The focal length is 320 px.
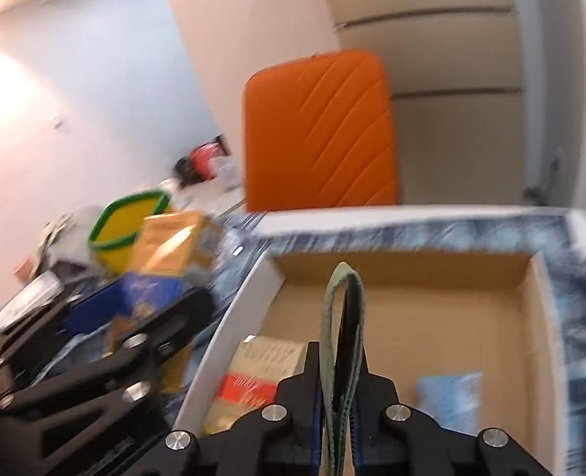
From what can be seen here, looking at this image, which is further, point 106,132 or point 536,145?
point 106,132

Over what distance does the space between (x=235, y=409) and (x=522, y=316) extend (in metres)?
0.228

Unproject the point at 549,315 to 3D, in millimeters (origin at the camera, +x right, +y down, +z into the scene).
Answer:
(162, 46, 146)

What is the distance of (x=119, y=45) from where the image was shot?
2.160 metres

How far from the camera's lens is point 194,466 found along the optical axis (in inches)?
2.32

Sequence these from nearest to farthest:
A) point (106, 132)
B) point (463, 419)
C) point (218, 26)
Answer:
point (463, 419) → point (218, 26) → point (106, 132)

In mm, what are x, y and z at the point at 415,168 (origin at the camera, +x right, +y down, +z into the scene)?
(387, -231, 947)

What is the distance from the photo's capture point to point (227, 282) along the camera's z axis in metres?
0.345

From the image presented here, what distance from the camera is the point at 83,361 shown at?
227 mm

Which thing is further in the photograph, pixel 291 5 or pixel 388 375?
pixel 291 5

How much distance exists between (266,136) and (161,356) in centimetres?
57.2

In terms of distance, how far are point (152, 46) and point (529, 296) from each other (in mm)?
3360

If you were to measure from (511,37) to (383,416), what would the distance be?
939 mm

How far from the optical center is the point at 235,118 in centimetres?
164.2

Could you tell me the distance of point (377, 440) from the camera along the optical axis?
65mm

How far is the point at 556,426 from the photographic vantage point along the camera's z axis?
9.7cm

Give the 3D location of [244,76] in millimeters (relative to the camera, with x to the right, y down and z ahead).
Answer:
(-267, -827, 1453)

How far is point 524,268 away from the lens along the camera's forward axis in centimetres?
19.4

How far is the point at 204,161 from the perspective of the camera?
2731 mm

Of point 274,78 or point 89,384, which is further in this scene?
point 274,78

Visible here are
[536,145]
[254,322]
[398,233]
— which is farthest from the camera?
[536,145]

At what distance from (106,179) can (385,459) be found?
9.311ft

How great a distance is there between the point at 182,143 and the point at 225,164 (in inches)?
34.47
